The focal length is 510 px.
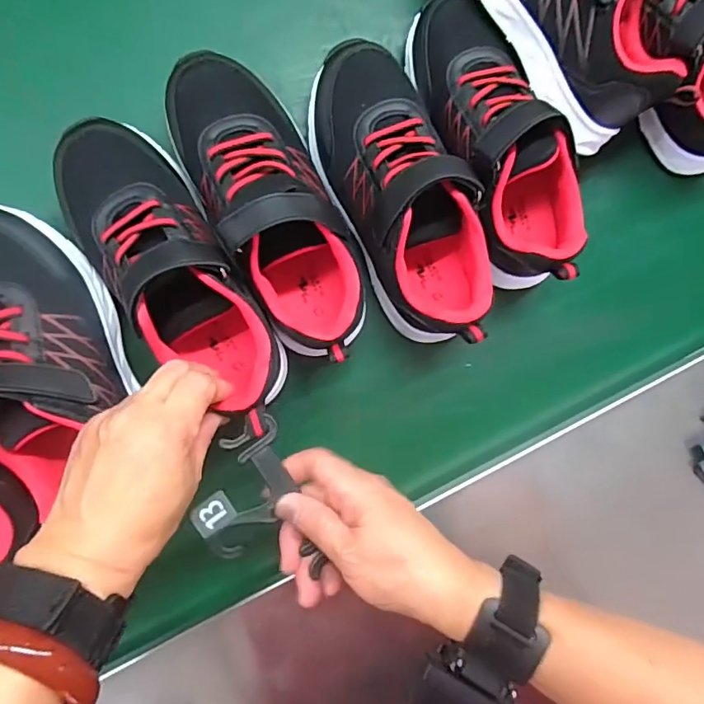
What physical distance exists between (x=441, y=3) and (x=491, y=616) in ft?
1.262

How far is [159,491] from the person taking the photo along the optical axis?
25.2 centimetres

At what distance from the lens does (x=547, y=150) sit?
32.9 centimetres

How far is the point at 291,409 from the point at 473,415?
0.468ft

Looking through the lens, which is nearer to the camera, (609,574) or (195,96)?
(195,96)

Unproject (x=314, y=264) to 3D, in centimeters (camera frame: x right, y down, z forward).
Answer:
(-2.7, -6.3, 36.8)

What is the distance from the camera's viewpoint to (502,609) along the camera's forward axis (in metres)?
0.265

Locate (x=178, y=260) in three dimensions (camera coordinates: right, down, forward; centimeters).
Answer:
(-9.7, -5.1, 28.9)

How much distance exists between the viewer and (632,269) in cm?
43.9

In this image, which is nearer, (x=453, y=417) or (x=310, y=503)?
(x=310, y=503)

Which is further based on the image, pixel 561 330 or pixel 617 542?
pixel 617 542

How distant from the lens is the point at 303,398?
38.9 cm

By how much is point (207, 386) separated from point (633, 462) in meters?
0.601

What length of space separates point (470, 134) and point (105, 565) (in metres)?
0.327

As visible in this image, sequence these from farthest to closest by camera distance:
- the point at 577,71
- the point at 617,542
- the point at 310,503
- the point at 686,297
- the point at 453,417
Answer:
1. the point at 617,542
2. the point at 686,297
3. the point at 453,417
4. the point at 577,71
5. the point at 310,503

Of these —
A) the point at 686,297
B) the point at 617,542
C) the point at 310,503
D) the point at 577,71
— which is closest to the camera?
the point at 310,503

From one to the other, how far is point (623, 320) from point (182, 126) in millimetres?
376

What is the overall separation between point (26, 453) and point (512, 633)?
29.7 cm

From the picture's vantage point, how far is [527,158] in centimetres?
33.1

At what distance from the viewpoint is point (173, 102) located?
13.04 inches

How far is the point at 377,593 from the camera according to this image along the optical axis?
0.930ft

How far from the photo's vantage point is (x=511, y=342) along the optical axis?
41.6cm

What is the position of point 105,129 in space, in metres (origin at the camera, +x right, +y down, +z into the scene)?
(-0.155, -0.140, 0.323)
